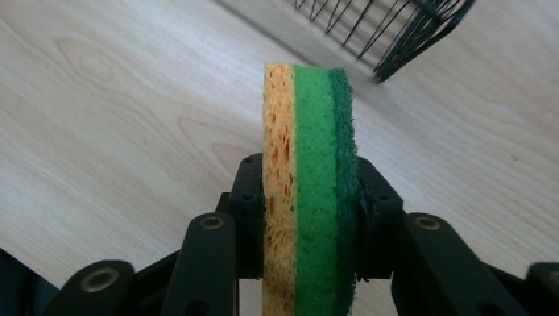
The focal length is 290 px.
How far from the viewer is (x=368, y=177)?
8.9 centimetres

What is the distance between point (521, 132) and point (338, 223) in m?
0.19

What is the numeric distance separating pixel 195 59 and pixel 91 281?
6.42 inches

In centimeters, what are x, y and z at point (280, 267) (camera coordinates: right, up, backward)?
(0.0, -3.0, -7.7)

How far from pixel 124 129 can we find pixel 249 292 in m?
0.14

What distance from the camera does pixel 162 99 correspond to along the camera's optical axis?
0.627 ft

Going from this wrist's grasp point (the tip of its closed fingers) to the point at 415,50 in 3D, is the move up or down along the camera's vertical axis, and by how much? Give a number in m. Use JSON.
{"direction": "up", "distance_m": 0.058}

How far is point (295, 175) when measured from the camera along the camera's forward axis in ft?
0.26

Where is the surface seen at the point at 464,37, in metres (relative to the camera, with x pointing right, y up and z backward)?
(0.125, 0.081, -0.191)

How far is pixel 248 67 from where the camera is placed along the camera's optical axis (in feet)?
0.63

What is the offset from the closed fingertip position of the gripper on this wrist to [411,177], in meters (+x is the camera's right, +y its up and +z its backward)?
(0.079, -0.006, -0.076)

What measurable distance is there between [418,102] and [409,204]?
6.9 centimetres

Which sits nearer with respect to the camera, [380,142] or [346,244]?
[346,244]

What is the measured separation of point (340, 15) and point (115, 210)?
0.650 ft

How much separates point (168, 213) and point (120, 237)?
3.5 centimetres

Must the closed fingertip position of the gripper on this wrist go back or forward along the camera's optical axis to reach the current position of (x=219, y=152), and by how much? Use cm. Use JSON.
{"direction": "forward", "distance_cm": 7.7}

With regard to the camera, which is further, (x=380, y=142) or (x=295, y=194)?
(x=380, y=142)

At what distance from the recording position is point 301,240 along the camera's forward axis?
7.6 cm

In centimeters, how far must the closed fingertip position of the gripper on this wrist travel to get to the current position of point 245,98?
9.6

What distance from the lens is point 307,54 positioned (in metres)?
0.19

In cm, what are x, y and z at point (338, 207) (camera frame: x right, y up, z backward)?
(1.6, -1.3, -7.7)

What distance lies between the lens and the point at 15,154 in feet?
0.62

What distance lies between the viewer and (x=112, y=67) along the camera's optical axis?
0.19 metres

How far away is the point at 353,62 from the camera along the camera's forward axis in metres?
0.19

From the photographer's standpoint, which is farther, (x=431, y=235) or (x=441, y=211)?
(x=441, y=211)
